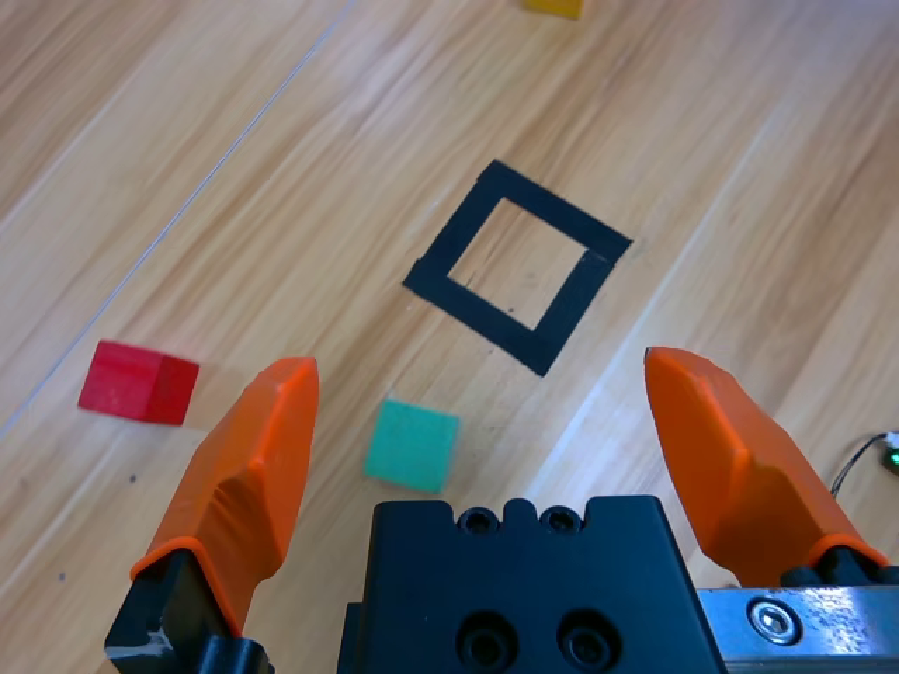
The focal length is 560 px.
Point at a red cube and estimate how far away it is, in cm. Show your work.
Position in the image: (136, 384)
Endpoints: (130, 418), (147, 350)
Size in pixels = √((147 - 130)² + (418 - 350)²) = 70 px
True size ≈ 3.8 cm
Distance from the camera = focal length · true size / size in pixels = 560 · 3.8 / 70 = 30.4 cm
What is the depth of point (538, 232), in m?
0.343
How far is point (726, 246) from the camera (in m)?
0.332
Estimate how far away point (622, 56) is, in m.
0.365
